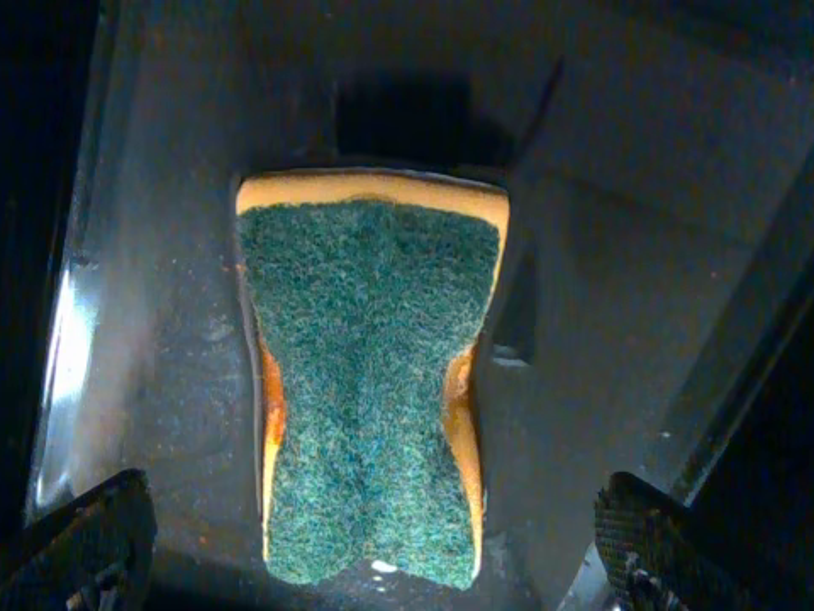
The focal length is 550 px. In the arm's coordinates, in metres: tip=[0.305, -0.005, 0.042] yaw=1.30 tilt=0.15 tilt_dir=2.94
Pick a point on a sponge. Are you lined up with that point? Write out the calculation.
Sponge: pixel (373, 245)
Spot straight below the gripper: (382, 430)
Offset right in the picture ≈ -0.002 m
Offset up in the picture ≈ 0.040 m
Picture right, in the arm's axes = (cos(yaw), sin(yaw)) = (cos(1.30), sin(1.30)) = (0.267, 0.964)
Picture up, in the arm's axes = (-sin(yaw), cos(yaw)) = (-0.964, 0.267)
Move = offset right × picture right + offset up × picture up = -0.002 × (0.267, 0.964) + 0.040 × (-0.964, 0.267) = (-0.039, 0.009) m
Target = tip + move = (0.305, -0.005) + (-0.039, 0.009) = (0.266, 0.004) m
Distance to move = √((-0.039)² + 0.009²) = 0.040 m
Lined up (within 0.02 m)? 0.040 ≥ 0.02, so no
